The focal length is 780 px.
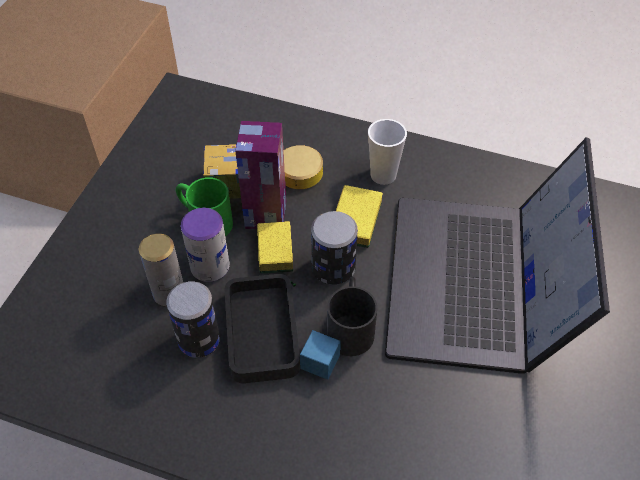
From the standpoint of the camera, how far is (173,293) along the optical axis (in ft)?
3.763

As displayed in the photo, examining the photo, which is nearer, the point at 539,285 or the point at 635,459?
the point at 635,459

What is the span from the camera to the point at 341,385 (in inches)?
46.90

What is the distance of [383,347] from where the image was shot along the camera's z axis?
4.038 ft

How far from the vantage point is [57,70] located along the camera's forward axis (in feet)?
7.336

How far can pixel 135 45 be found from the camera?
230.8cm

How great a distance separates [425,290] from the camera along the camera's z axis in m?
1.281

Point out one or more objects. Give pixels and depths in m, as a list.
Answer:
- can [193,319]: 1.127 m
- cup [385,154]: 1.361 m

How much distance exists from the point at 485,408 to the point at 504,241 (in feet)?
1.019

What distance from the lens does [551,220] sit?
1.257m

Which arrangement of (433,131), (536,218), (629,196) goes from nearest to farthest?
(536,218) < (629,196) < (433,131)

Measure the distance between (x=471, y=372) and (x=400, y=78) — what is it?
194.9 cm

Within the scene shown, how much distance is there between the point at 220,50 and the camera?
307.2 cm

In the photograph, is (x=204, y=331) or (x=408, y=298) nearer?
(x=204, y=331)

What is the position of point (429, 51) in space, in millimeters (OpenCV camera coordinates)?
(429, -739, 3067)

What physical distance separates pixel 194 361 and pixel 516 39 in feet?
7.702

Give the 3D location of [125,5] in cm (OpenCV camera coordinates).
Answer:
(-60.1, -72.4, 241.8)

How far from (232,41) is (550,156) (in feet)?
4.294
